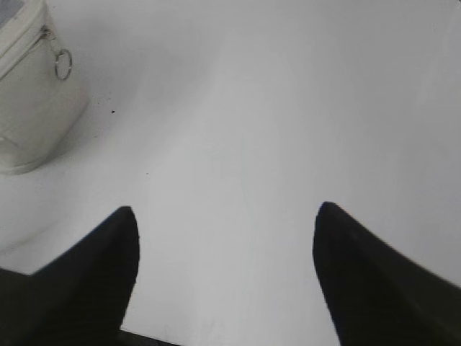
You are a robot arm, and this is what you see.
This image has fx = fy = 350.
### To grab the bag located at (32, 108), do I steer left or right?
left

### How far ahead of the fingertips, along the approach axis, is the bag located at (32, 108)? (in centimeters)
20

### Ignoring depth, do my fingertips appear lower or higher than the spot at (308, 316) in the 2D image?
higher

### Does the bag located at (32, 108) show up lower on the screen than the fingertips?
no

